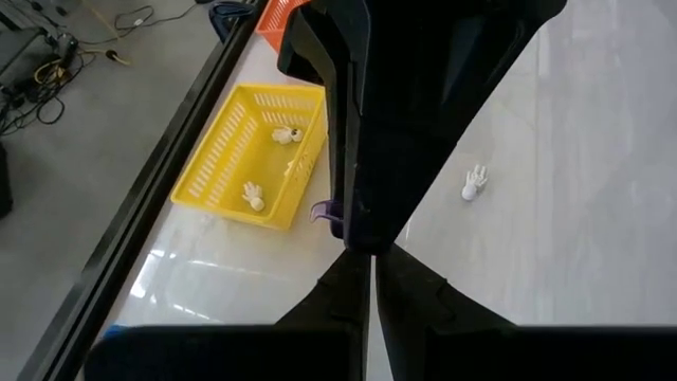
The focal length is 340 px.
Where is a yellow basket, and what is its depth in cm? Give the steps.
Location: (238, 157)
Endpoints: (209, 129), (311, 171)
Span in the image = sqrt((311 - 209)^2 + (171 - 129)^2) = 110 px
Real span: about 11.5 cm
Depth = focal length * real span / span in the image = 340 * 11.5 / 110 = 35.5 cm
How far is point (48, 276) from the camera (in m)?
1.545
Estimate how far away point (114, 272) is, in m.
0.350
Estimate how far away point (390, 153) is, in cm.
8.7
